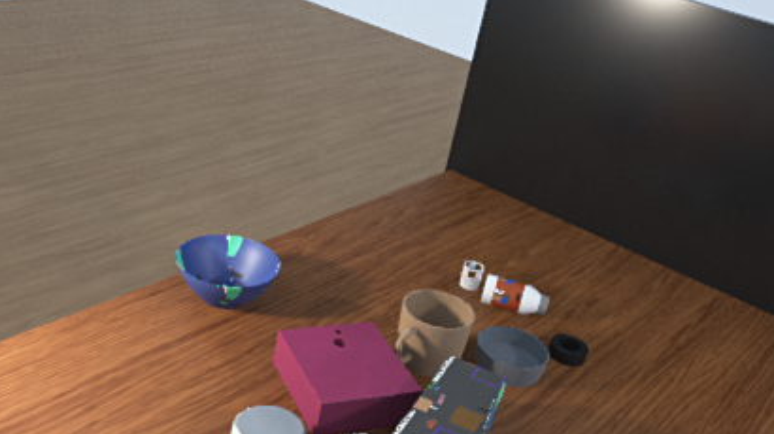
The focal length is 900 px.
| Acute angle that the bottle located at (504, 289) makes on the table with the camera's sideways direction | 14 deg |
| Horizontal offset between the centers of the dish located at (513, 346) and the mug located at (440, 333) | 4.6 inches |
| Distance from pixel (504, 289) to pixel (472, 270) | 2.6 inches |
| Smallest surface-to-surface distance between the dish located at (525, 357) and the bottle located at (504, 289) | 3.5 inches |
